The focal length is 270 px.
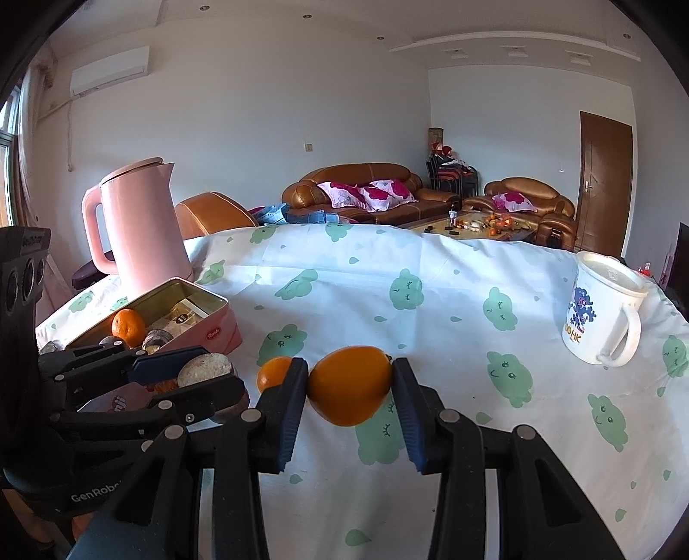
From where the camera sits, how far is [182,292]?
0.320 meters

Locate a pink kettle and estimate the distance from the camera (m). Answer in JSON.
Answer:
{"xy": [138, 233], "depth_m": 0.296}

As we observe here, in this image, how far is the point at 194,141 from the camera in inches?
72.05

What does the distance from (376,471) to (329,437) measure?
0.042m

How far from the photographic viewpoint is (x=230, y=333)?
9.62 inches

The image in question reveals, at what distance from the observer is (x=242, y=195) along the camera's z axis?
237.1 centimetres

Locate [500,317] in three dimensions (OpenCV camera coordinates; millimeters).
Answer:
(179, 25, 274)

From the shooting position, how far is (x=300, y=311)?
310 millimetres

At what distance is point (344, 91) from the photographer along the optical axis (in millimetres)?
2585

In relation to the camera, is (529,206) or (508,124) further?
(508,124)

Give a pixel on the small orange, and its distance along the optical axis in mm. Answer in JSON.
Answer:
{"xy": [272, 376], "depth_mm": 182}

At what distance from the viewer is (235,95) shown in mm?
1866

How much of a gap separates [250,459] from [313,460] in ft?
0.355

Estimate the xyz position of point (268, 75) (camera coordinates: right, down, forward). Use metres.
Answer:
(-0.832, -2.330, 1.963)

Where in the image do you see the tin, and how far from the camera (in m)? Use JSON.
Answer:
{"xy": [203, 290], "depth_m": 0.273}

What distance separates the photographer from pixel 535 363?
204mm

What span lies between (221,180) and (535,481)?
2739 mm

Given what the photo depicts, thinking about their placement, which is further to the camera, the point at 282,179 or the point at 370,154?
the point at 370,154

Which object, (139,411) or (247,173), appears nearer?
(139,411)

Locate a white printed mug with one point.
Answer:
(603, 310)

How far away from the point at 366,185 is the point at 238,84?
1.867m

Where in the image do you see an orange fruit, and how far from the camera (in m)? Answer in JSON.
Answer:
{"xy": [349, 388], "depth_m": 0.105}
